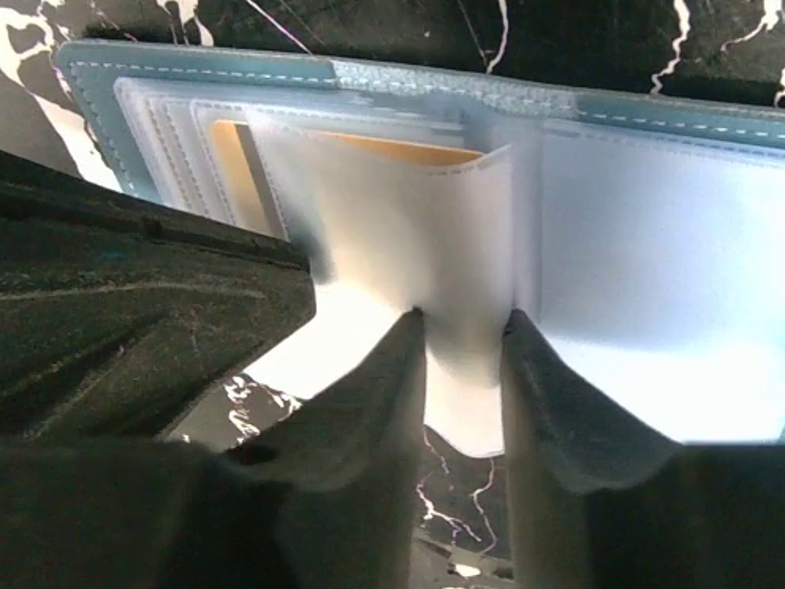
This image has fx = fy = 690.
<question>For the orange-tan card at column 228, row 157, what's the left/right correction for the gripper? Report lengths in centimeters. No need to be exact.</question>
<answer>4 to the left</answer>
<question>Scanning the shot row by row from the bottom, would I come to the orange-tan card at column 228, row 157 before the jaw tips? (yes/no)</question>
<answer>No.</answer>
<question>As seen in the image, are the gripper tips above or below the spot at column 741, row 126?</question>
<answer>Below.</answer>
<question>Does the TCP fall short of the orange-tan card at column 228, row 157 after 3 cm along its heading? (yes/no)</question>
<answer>No.</answer>
